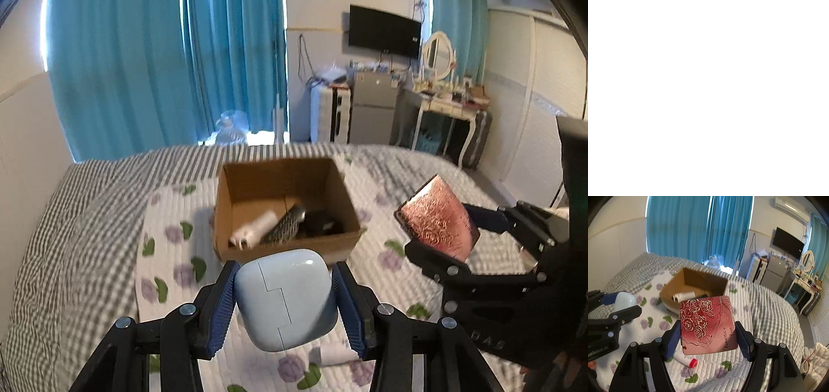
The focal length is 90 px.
* **extra depth of pixel (762, 290) over the red cap at (693, 363):** 282 mm
* **depth at the quilt at (740, 300):** 446 mm
* **estimated 3D distance, pixel (699, 319) to the quilt at (740, 300):** 378 mm
* **farther item, pixel (695, 280) vs pixel (699, 319):** Pixel (695, 280)
* **lens-to-pixel (726, 327) distance:** 103 mm
* **pixel (743, 339) z-depth:** 79 mm
* **camera proximity pixel (742, 284) vs pixel (704, 241):** Pixel (742, 284)
